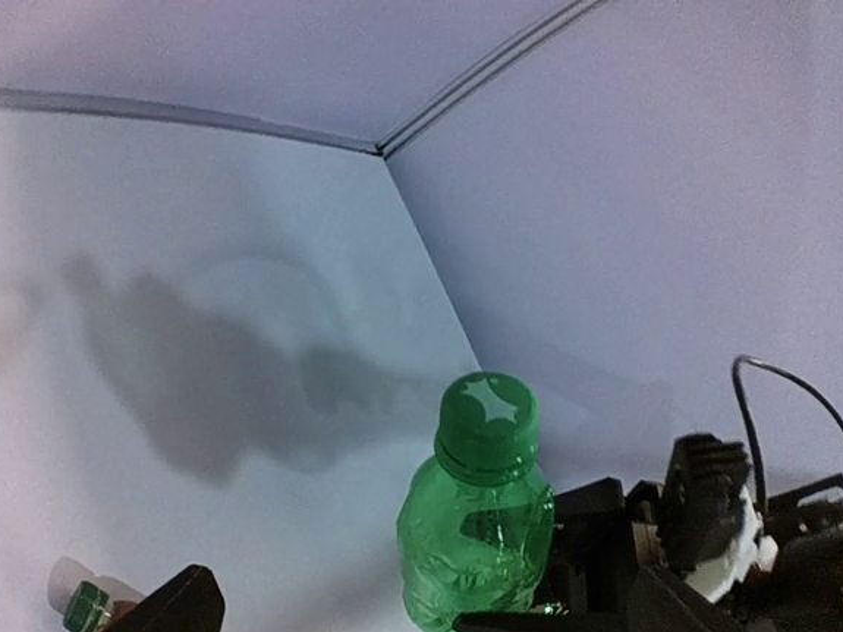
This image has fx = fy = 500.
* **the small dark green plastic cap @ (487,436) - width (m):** 0.03
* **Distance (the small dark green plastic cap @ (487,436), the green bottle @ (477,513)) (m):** 0.03
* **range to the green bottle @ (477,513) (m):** 0.15
